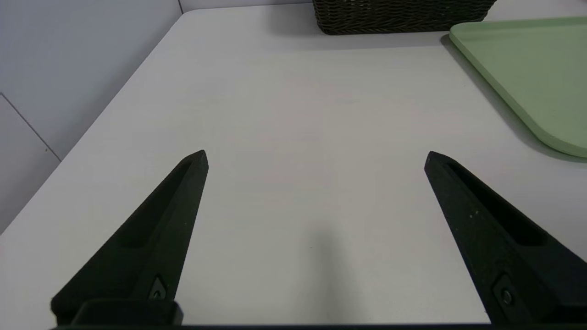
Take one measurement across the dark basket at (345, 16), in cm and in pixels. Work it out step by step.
Actual span ≈ 23.5 cm
Edges: (316, 17), (484, 17)
Apparent span = 484 − 316 = 168 px
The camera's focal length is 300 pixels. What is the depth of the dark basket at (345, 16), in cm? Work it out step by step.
Depth = focal length × actual span / apparent span = 300 × 23.5 / 168 = 42.0 cm
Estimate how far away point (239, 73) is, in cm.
37.5
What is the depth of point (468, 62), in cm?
35.6
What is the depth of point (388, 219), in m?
0.209
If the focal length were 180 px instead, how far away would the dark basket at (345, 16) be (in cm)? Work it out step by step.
Depth = focal length × actual span / apparent span = 180 × 23.5 / 168 = 25.2 cm
